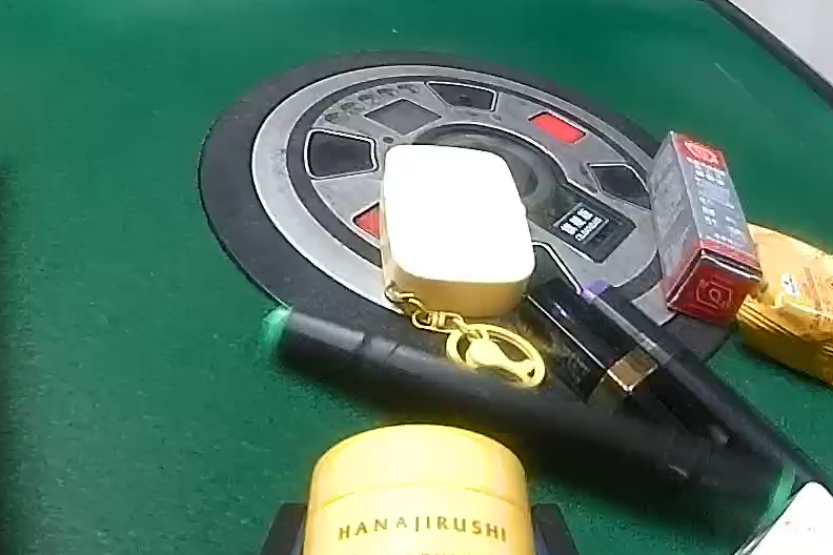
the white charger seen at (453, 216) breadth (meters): 0.046
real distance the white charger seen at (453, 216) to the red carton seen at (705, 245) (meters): 0.088
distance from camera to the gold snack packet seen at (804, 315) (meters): 0.199
